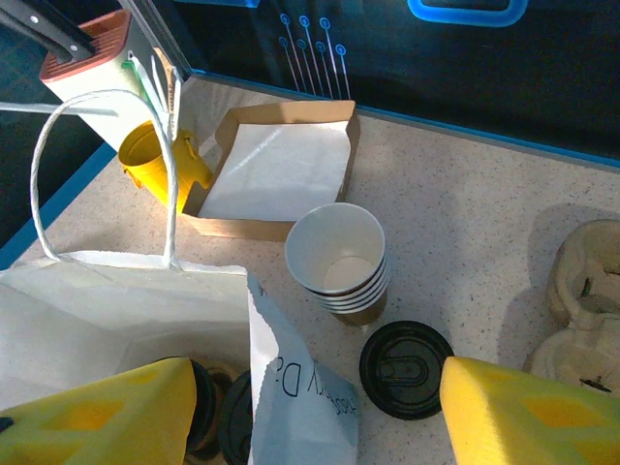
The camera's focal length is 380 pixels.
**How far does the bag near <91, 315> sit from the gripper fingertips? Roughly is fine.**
29 cm

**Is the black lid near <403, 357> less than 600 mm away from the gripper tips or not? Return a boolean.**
true

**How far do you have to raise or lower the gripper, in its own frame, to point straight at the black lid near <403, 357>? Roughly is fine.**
20 cm down

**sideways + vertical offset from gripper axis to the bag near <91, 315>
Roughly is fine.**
18 cm left and 12 cm down

